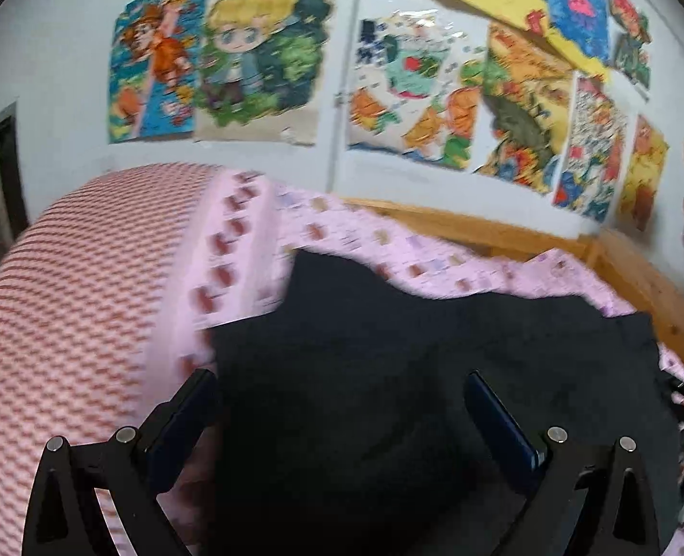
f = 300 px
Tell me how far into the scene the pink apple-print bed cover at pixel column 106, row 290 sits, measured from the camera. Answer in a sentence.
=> The pink apple-print bed cover at pixel column 106, row 290 sits about 144 mm away.
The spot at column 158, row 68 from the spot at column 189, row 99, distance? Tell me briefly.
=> About 115 mm apart.
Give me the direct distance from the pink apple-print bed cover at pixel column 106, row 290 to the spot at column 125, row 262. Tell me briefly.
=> Roughly 26 mm in a straight line.
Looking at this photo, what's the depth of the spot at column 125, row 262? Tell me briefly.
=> Approximately 163 mm.
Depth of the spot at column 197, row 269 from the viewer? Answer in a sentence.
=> I'd estimate 196 mm.
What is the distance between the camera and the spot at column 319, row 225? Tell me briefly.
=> Around 308 mm.
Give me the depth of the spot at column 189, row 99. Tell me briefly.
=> Roughly 456 mm from the viewpoint.
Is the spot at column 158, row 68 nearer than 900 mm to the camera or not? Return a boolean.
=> True
